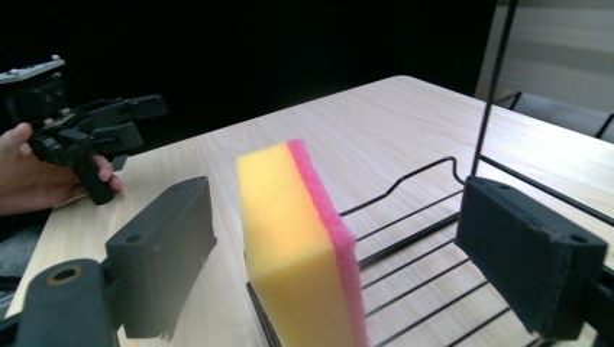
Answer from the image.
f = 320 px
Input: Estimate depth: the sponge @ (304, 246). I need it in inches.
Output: Around 3.5 inches
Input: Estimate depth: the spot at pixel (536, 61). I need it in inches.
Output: Around 46.3 inches
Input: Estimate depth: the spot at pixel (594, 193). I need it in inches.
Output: Around 10.9 inches
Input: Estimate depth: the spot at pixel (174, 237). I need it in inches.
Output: Around 2.9 inches
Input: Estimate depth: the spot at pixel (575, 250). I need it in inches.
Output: Around 2.4 inches
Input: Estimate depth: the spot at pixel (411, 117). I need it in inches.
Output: Around 17.6 inches
